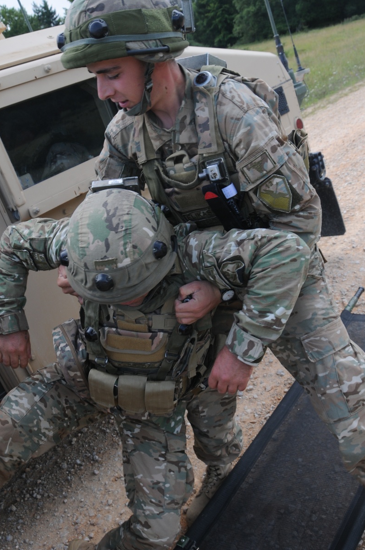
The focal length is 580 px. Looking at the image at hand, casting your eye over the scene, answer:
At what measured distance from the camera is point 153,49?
216cm

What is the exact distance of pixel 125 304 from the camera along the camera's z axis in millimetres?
2294

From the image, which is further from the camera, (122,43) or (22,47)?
(22,47)

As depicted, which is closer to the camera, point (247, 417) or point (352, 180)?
point (247, 417)

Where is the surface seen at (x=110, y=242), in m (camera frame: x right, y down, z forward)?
(-0.26, -0.11, 2.07)

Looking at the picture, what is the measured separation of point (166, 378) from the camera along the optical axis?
232 cm

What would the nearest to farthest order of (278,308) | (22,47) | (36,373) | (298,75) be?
(278,308), (36,373), (22,47), (298,75)

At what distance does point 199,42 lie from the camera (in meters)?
34.1

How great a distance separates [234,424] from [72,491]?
3.34 ft

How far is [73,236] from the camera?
214 centimetres

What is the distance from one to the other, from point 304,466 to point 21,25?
98.5ft

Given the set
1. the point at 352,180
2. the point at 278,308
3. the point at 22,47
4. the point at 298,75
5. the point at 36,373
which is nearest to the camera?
the point at 278,308

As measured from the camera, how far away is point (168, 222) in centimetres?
232

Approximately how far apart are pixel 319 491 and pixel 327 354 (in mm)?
906

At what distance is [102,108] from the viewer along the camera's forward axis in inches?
130

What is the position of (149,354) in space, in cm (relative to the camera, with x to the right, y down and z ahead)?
(-13, 31, 227)

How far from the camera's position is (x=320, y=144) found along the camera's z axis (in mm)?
8934

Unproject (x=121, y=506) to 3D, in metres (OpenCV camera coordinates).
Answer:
(-0.33, 1.26, 3.11)

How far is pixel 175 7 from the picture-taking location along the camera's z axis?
232 centimetres

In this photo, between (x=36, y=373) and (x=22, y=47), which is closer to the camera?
(x=36, y=373)

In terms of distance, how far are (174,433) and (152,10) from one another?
5.45 feet

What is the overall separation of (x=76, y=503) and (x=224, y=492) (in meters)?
0.86

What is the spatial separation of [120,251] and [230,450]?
137 cm
